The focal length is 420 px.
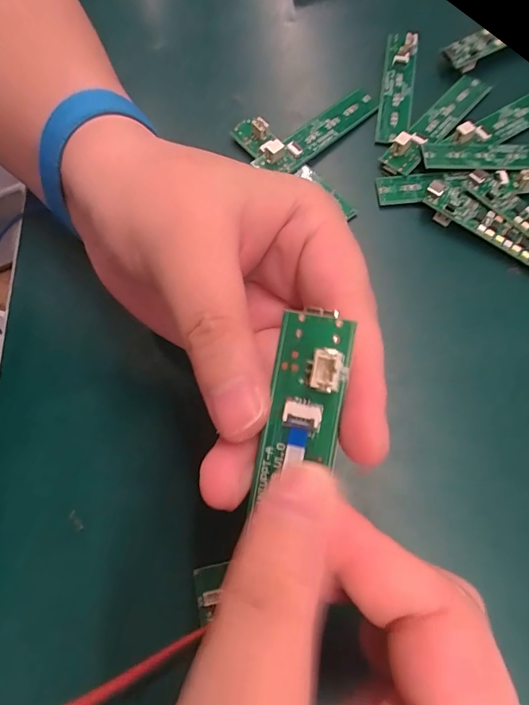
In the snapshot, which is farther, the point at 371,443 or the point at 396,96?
the point at 396,96

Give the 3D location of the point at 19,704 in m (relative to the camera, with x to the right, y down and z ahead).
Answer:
(-0.087, 0.124, 0.149)

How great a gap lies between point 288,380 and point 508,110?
219 millimetres

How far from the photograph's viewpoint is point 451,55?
22.9cm

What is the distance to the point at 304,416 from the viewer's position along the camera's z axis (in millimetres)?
95

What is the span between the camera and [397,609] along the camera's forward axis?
87 mm

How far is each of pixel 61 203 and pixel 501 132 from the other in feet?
0.705

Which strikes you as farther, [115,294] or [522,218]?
[522,218]

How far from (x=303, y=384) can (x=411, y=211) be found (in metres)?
0.148

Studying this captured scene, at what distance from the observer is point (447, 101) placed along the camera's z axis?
227mm

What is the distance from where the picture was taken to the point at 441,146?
0.211 metres

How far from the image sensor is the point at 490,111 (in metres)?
0.224

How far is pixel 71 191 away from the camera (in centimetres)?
14.8

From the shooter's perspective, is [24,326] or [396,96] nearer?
[24,326]

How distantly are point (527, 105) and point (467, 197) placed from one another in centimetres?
7.7

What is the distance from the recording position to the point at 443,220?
0.658 feet

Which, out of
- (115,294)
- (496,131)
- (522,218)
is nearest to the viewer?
(115,294)

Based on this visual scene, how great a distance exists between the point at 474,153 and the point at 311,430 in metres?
0.188

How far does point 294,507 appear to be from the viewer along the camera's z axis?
8.3 centimetres

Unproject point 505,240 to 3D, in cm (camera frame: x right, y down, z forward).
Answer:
(11.0, -5.1, 19.2)

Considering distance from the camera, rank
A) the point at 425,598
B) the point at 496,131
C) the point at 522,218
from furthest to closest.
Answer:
the point at 496,131
the point at 522,218
the point at 425,598

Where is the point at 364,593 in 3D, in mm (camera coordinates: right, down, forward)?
(21, 51, 90)

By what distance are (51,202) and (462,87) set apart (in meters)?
0.220
